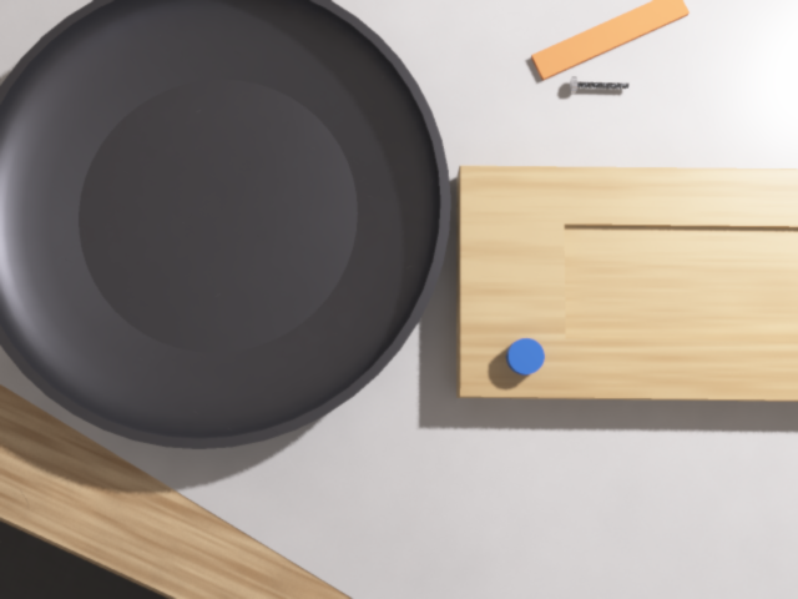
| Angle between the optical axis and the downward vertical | 7 deg |
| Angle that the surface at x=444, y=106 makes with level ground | 0 deg |
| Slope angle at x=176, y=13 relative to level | 34 deg |
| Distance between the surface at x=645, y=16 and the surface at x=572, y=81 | 2 inches |
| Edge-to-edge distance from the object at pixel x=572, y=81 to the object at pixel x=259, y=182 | 3 inches |
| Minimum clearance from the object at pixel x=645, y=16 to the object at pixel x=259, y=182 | 2 inches |
